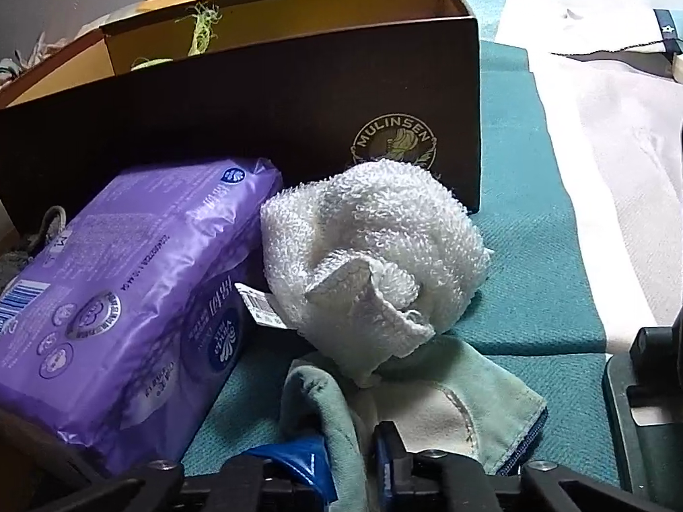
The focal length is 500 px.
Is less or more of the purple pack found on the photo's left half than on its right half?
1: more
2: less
1

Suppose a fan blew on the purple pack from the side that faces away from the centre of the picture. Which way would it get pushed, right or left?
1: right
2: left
1

